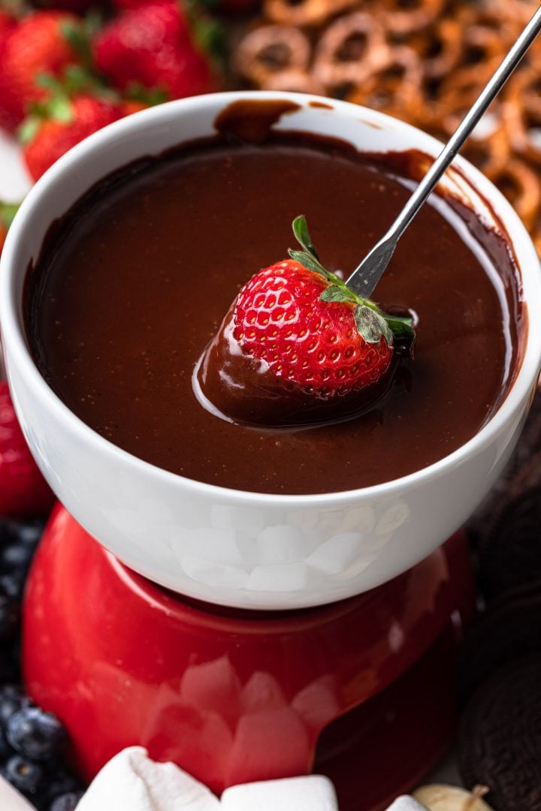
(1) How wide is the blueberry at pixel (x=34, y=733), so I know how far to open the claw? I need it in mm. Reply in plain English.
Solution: To fit around the blueberry at pixel (x=34, y=733), the fingers should spread 14 mm.
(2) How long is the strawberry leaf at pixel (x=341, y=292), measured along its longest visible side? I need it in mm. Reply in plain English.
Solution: Measured end to end, the strawberry leaf at pixel (x=341, y=292) is approximately 32 mm.
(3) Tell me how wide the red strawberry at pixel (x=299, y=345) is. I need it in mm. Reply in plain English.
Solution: The red strawberry at pixel (x=299, y=345) has a width of 30 mm.
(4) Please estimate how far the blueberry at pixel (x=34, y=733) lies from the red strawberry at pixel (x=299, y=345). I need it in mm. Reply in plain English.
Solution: distance from the blueberry at pixel (x=34, y=733) to the red strawberry at pixel (x=299, y=345) is roughly 132 mm
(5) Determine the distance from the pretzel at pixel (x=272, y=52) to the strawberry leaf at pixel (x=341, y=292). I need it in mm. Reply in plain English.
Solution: A string stretched from the pretzel at pixel (x=272, y=52) to the strawberry leaf at pixel (x=341, y=292) would measure 238 mm.
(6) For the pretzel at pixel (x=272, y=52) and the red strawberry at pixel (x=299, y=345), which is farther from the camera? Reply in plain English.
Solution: Of the pretzel at pixel (x=272, y=52) and the red strawberry at pixel (x=299, y=345), the camera is farther from the pretzel.
